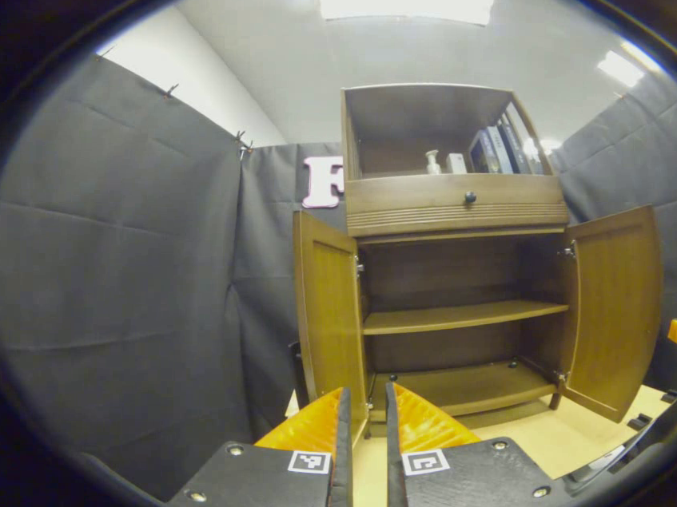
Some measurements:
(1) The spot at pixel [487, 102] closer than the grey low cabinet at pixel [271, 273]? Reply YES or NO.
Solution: Not in frame.
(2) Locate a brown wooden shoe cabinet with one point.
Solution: [454, 211]
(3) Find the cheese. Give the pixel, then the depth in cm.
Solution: Cheese not visible.
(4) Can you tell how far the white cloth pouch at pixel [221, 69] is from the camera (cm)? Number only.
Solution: Not in frame.
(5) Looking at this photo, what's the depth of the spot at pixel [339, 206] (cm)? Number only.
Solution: 129.1
